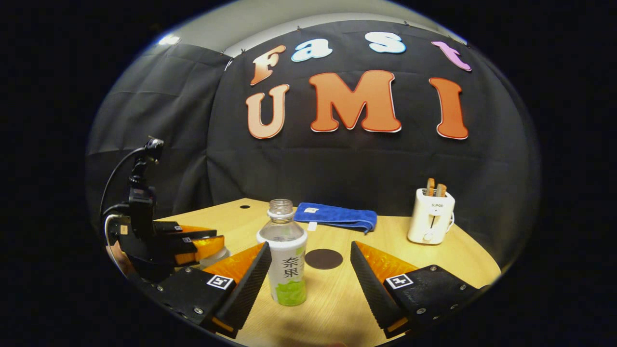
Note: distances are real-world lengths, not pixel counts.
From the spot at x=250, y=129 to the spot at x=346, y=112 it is 48.5 cm.
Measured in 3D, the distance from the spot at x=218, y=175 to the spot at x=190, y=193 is 27.7 cm.
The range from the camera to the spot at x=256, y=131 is 70.4 cm.
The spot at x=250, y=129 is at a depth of 72.0 cm.
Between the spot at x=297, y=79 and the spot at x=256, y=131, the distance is 34.5 cm.
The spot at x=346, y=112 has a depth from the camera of 51.4 cm.
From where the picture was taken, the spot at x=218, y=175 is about 81.2 cm away.
